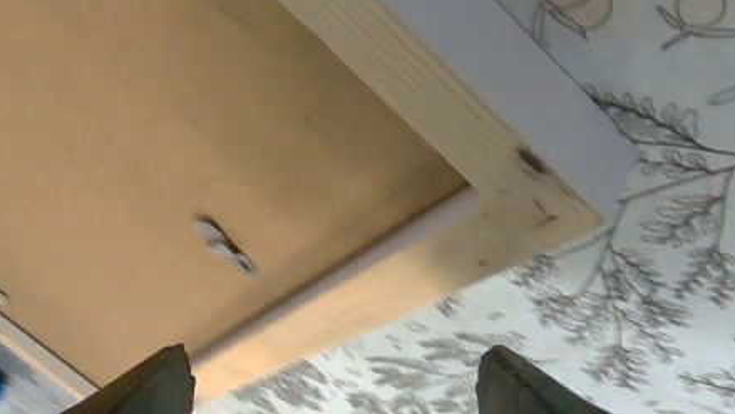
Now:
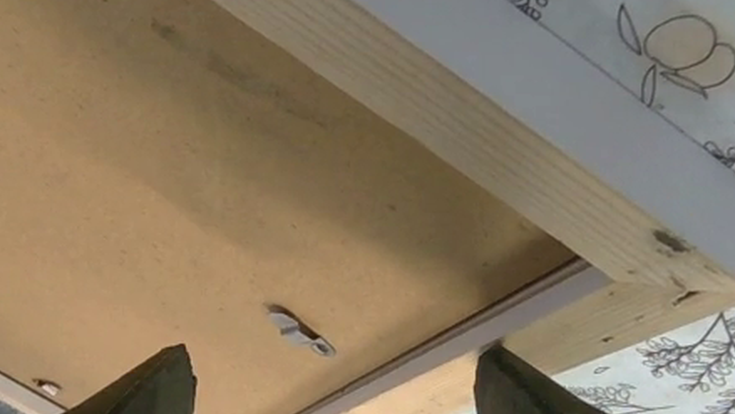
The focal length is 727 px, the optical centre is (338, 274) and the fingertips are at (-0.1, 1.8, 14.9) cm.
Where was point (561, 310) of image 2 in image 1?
[446, 232]
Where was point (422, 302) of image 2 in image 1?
[333, 221]
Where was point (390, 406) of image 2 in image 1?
[299, 326]
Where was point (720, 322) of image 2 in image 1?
[599, 273]
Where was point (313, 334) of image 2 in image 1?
[236, 249]
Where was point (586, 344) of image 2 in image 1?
[466, 266]
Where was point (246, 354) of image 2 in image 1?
[177, 269]
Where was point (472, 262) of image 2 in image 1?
[375, 181]
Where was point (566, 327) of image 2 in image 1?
[450, 248]
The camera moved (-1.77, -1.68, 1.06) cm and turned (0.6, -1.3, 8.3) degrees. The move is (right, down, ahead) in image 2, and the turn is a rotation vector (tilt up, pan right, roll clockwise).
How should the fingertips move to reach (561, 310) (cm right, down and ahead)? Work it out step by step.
Same point in image 1: (446, 232)
Lens distortion: small
Without the rotation = (446, 232) rotated by (-0.6, 1.3, -8.3) degrees = (456, 223)
Parallax in x = 456 - 561 = -105 px
Pixels from centre = 456 - 338 = 118 px
Depth = (focal length * move right - pixels from centre * move ahead) / parallax = (727 * (-1.77) - 118 * 1.06) / (-105) = (-1286.79 - 125.08) / (-105) = -1411.87 / (-105) = 13.4 cm
Right of the camera = (x - centre x) * depth / focal length = (561 - 338) * 13.4 / 727 = 4.1 cm
Down from the camera = (y - centre y) * depth / focal length = (310 - 274) * 13.4 / 727 = 0.7 cm
From the fingertips = (right, down, depth) - fingertips = (4.1, 0.7, 13.4) - (-0.1, 1.8, 14.9) = (4.2, -1.1, -1.5) cm
Is that point where the fingertips would close? maybe
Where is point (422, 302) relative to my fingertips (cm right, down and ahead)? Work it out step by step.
Same point in image 1: (333, 221)
Lens distortion: small
Without the rotation = (333, 221) rotated by (-0.6, 1.3, -8.3) degrees = (342, 229)
Parallax in x = 342 - 422 = -80 px
Pixels from centre = 342 - 338 = 4 px
Depth = (focal length * move right - pixels from centre * move ahead) / parallax = (727 * (-1.77) - 4 * 1.06) / (-80) = (-1286.79 - 4.24) / (-80) = -1291.03 / (-80) = 16.1 cm
Right of the camera = (x - centre x) * depth / focal length = (422 - 338) * 16.1 / 727 = 1.9 cm
Down from the camera = (y - centre y) * depth / focal length = (302 - 274) * 16.1 / 727 = 0.6 cm
From the fingertips = (right, down, depth) - fingertips = (1.9, 0.6, 16.1) - (-0.1, 1.8, 14.9) = (2.0, -1.2, 1.2) cm
Is that point where the fingertips would close? no
